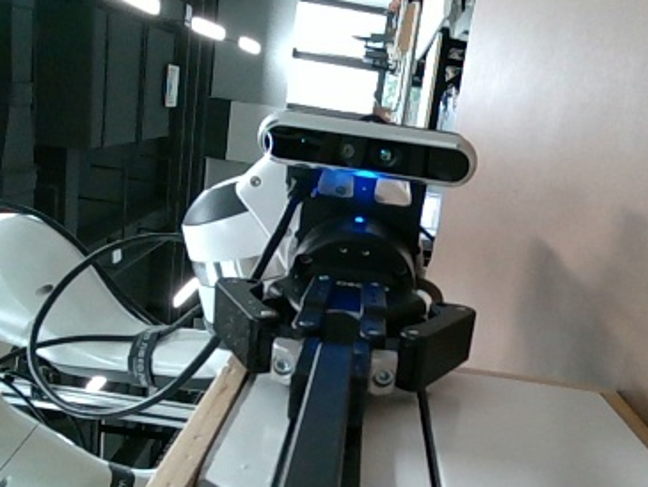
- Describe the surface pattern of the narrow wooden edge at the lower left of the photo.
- light wood grain
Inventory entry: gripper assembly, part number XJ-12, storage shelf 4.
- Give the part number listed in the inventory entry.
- XJ-12
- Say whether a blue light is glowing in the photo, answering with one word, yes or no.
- Yes
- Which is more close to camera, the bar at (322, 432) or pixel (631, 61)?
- The closer one is the bar at (322, 432).
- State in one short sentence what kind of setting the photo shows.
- It shows an indoor workspace or lab with robot equipment.
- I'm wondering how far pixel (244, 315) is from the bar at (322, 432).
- I get 0.133 m.
